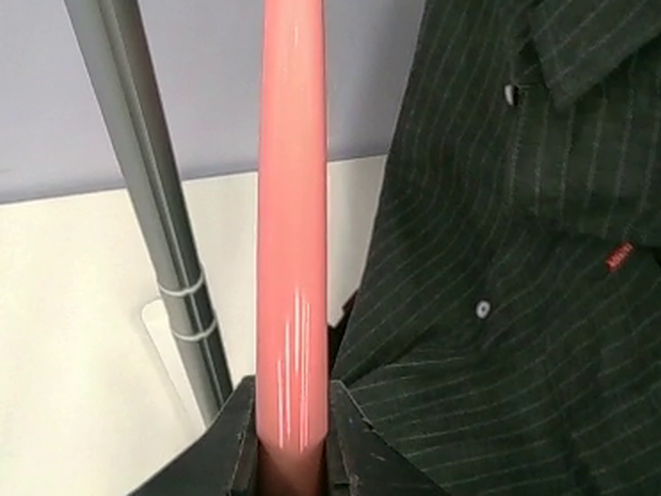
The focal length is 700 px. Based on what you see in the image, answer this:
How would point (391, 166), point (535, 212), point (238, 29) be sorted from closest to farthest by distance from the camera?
point (535, 212), point (391, 166), point (238, 29)

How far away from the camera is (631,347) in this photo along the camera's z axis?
351mm

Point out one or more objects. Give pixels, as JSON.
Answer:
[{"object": "pink hanger", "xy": [290, 146]}]

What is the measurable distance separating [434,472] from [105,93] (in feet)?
0.997

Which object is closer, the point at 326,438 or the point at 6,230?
the point at 326,438

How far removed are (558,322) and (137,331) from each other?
1.263 feet

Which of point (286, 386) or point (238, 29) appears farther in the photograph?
point (238, 29)

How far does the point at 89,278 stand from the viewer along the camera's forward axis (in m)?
0.671

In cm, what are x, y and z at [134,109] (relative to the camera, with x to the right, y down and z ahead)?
(-6.2, -4.3, 22.0)

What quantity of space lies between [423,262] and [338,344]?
9.4cm

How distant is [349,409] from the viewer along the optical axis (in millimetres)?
121

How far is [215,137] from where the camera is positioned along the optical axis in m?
0.702

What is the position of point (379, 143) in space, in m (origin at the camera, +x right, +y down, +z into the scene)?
(0.050, -0.107, 0.731)

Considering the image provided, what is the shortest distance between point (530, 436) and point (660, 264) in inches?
5.41

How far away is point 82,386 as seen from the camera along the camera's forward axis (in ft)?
1.971

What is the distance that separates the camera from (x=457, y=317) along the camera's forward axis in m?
0.474

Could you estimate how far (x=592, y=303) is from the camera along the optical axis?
0.381 m

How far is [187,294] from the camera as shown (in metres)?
0.306
